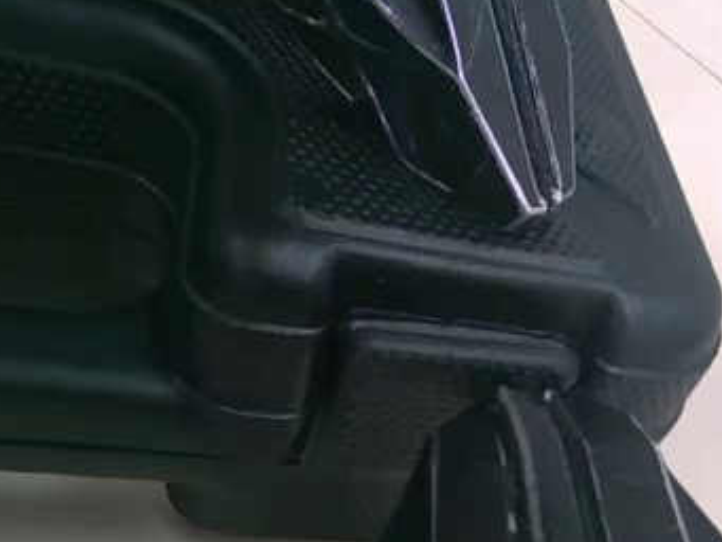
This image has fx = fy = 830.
Say the depth of the spot at pixel (403, 149). Measure in centimeters. Tell me briefly.
9.5cm or so.

How far is the spot at pixel (572, 233) from me, looking through this camera, in centimeters? Tell me briefly.
It's about 9.6cm away.

Estimate the camera's range to the spot at pixel (301, 68). Measure in centimeters. Tell me briefly.
It's roughly 10.2cm from the lens.

Find the distance between the latch near (452, 354) and the camera. Measure in centimeters. Tell me briefly.
It's roughly 9.0cm from the lens.

Please report the distance between the lens and the spot at pixel (60, 102). Measure in centimeters. Tell me briefly.
10.8cm, roughly.

